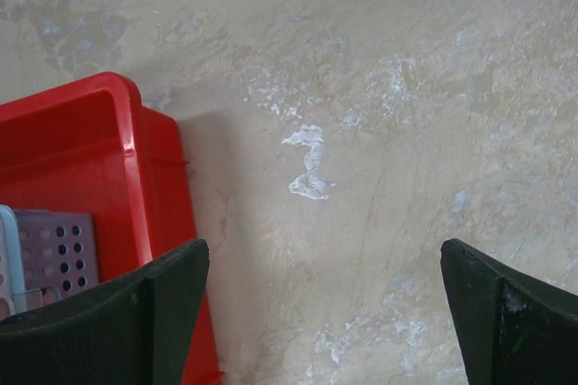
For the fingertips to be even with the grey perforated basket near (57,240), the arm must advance 3.6 in.
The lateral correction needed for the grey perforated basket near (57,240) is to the left.
